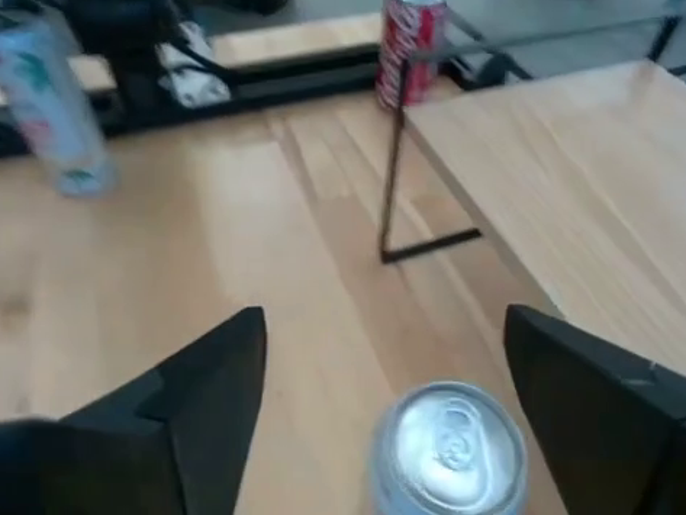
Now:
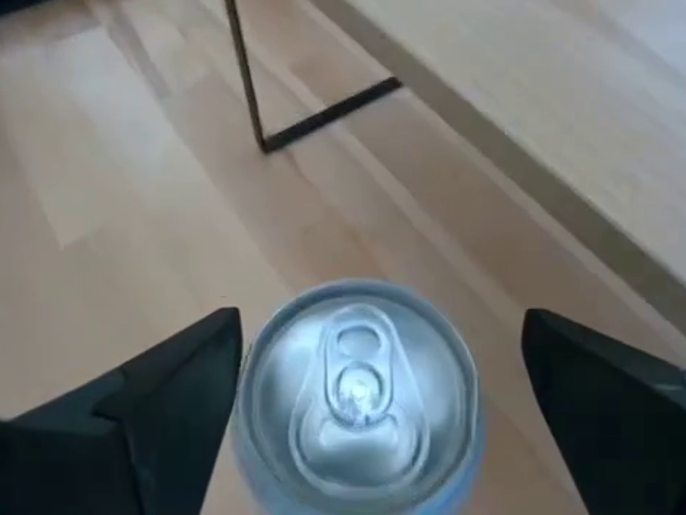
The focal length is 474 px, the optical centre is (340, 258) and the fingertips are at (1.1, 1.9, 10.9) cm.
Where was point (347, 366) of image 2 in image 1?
[448, 432]
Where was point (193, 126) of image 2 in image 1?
[332, 231]
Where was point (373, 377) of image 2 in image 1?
[463, 443]
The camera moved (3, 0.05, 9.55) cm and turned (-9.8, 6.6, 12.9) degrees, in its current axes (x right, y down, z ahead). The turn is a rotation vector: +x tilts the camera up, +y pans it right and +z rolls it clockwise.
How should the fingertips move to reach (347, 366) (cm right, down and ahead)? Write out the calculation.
Same point in image 1: (448, 432)
Lens distortion: small
Corrected for the turn = (448, 432) rotated by (9.8, -6.6, -12.9) degrees = (414, 322)
Shift in x = 414 − 347 = 67 px
Pixels from centre = 414 − 340 = 74 px
Depth = (focal length × move right − pixels from centre × move ahead) ÷ shift = (474 × 3 − 74 × 9.55) ÷ 67 = (1422 − 706.7) ÷ 67 = 715.3 ÷ 67 = 10.7 cm
Right of the camera = (x − centre x) × depth ÷ focal length = (347 − 340) × 10.7 ÷ 474 = 0.2 cm
Down from the camera = (y − centre y) × depth ÷ focal length = (366 − 258) × 10.7 ÷ 474 = 2.4 cm
From the fingertips = (right, down, depth) − fingertips = (0.2, 2.4, 10.7) − (1.1, 1.9, 10.9) = (-0.9, 0.5, -0.2) cm
Between the fingers? yes
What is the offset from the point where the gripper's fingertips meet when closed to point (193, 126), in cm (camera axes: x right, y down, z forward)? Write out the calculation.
Same point in image 1: (332, 231)
Lens distortion: small
Corrected for the turn = (332, 231) rotated by (9.8, -6.6, -12.9) degrees = (261, 157)
Shift in x = 261 − 193 = 68 px
Pixels from centre = 261 − 340 = -79 px
Depth = (focal length × move right − pixels from centre × move ahead) ÷ shift = (474 × 3 − (-79) × 9.55) ÷ 68 = (1422 − (-754.45)) ÷ 68 = 2176.45 ÷ 68 = 32.0 cm
Right of the camera = (x − centre x) × depth ÷ focal length = (193 − 340) × 32.0 ÷ 474 = -9.9 cm
Down from the camera = (y − centre y) × depth ÷ focal length = (126 − 258) × 32.0 ÷ 474 = -8.9 cm
From the fingertips = (right, down, depth) − fingertips = (-9.9, -8.9, 32.0) − (1.1, 1.9, 10.9) = (-11.0, -10.8, 21.1) cm
Between the fingers? no
